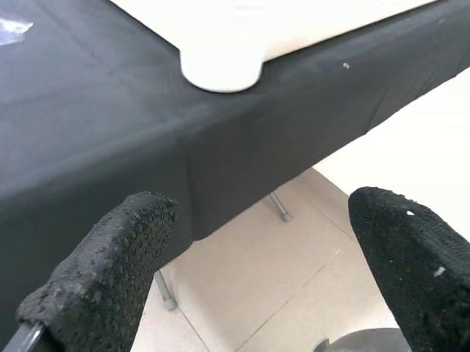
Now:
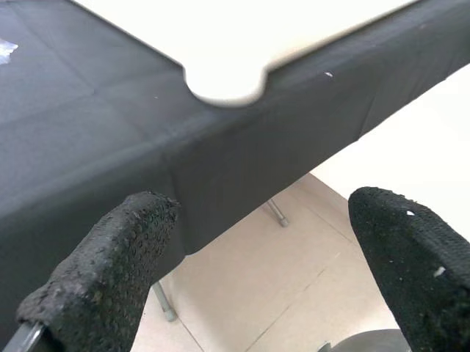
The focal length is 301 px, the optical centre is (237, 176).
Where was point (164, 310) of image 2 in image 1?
[165, 299]
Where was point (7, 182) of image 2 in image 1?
[24, 159]
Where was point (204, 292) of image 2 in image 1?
[204, 284]
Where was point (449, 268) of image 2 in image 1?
on the gripper
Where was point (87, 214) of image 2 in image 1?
[102, 194]
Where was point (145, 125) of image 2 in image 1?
[161, 108]
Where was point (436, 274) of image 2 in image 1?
on the gripper
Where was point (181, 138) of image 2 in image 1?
[198, 122]
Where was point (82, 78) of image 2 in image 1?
[97, 58]
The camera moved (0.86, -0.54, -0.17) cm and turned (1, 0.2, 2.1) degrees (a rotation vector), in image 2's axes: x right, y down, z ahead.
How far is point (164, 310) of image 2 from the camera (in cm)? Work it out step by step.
Match in image 1: (165, 299)
Lens distortion: small
With the camera's turn undone = (165, 299) rotated by (-1, -0.2, -2.1) degrees = (168, 308)
Disparity in x = 168 - 164 = 4 px, too small to triangulate
Estimated depth ≈ 80.7 cm
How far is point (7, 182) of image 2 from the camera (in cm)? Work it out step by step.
Match in image 1: (24, 159)
Lens distortion: small
With the camera's turn undone = (24, 159) rotated by (-1, -0.2, -2.1) degrees = (22, 172)
Disparity in x = 22 - 7 = 15 px
Pixels from centre = 22 - 237 = -215 px
Depth = (focal length × move right - pixels from centre × move ahead) / disparity = (301 × 0.86 - (-215) × (-0.17)) / 15 = (258.86 - 36.55) / 15 = 222.31 / 15 = 14.8 cm
